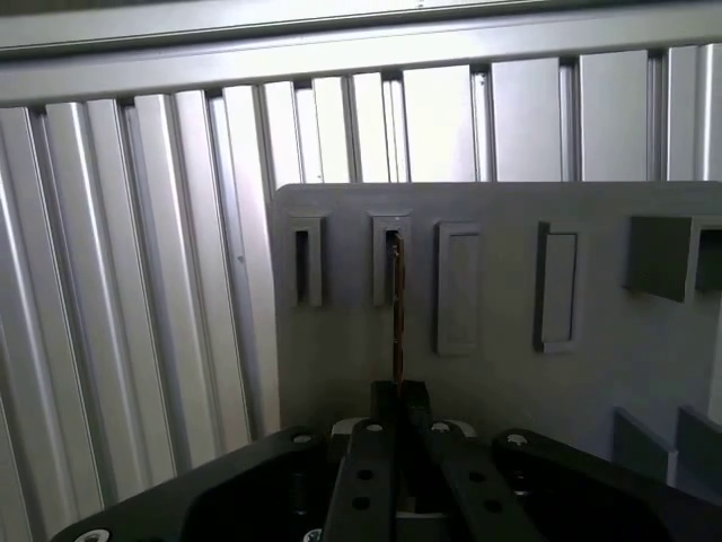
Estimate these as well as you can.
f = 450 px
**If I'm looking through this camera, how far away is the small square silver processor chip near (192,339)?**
Not in this picture.

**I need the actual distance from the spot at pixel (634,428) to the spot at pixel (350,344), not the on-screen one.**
13 cm.

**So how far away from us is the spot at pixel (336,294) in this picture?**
20 cm.

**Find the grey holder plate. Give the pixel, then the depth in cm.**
(496,374), 21 cm

